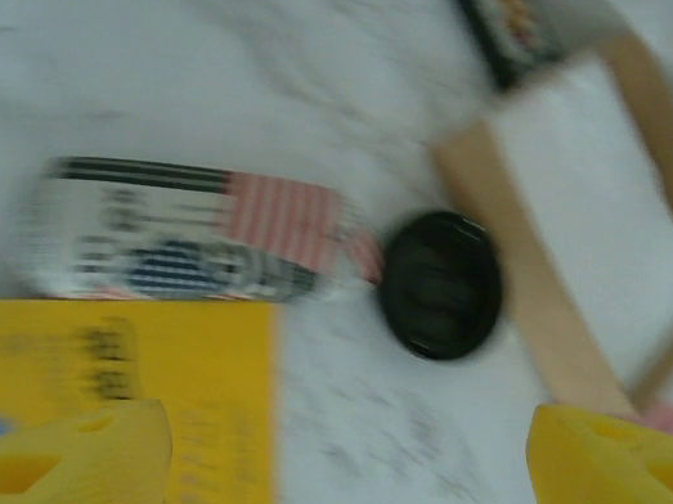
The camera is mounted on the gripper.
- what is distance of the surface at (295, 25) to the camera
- 304 millimeters
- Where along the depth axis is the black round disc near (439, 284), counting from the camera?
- 297 millimeters
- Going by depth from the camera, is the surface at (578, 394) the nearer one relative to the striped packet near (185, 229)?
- No
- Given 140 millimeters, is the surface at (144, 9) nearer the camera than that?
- No
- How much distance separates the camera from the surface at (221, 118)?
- 268 millimeters
